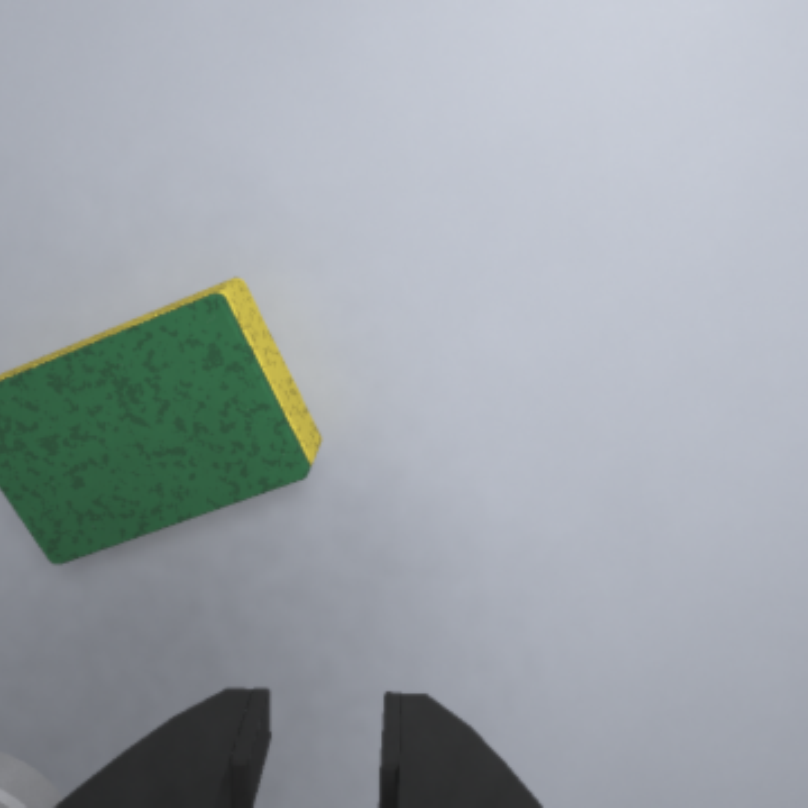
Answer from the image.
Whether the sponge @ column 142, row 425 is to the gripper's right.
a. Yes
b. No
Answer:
b
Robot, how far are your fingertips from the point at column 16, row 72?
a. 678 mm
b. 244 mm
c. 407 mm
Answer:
b
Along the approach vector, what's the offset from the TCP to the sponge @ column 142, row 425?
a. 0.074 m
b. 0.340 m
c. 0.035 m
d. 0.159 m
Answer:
d
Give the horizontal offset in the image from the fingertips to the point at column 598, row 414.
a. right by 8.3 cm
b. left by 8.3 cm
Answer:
a
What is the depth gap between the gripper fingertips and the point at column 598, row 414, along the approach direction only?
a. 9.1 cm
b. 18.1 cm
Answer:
b
